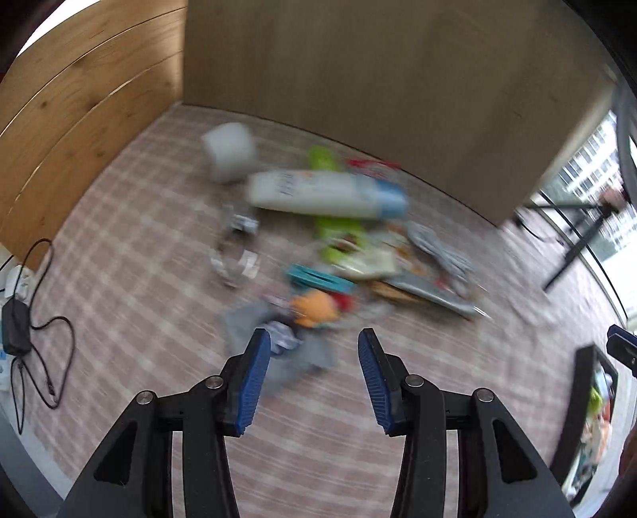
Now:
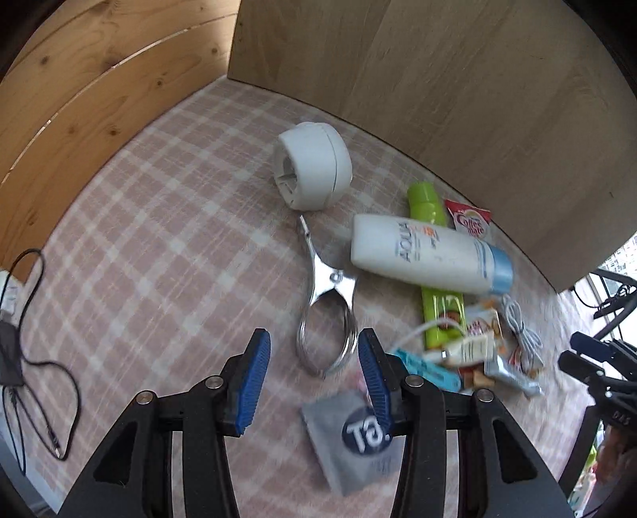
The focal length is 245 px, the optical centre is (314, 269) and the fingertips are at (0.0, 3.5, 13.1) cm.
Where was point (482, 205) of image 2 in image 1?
[388, 158]
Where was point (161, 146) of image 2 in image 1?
[135, 159]
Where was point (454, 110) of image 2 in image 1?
[342, 88]
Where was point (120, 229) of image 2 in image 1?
[108, 217]
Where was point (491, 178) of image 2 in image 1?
[387, 134]
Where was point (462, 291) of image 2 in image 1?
[351, 216]
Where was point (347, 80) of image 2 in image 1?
[262, 88]
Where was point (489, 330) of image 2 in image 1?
[391, 249]
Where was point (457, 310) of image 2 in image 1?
[351, 233]
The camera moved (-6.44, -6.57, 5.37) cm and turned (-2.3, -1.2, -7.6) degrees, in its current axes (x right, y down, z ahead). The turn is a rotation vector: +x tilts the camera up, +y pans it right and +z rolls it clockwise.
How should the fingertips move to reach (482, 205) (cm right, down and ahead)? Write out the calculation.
Match in image 1: (388, 158)
Lens distortion: too large to triangulate
Depth by eye ≈ 21.7 cm
Right of the camera ≈ 18.4 cm
Down from the camera ≈ -7.1 cm
From the fingertips = (right, down, depth) − fingertips = (18.4, -7.1, 21.7) − (0.0, 3.5, 13.1) = (18.4, -10.6, 8.6) cm
Would the fingertips close on that exact spot? no
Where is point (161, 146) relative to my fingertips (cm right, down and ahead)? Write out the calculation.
Match in image 1: (135, 159)
Lens distortion: too large to triangulate
Depth by eye ≈ 18.1 cm
Right of the camera ≈ -14.9 cm
Down from the camera ≈ -12.0 cm
From the fingertips = (right, down, depth) − fingertips = (-14.9, -12.0, 18.1) − (0.0, 3.5, 13.1) = (-14.9, -15.5, 5.0) cm
Would the fingertips close on that exact spot? no
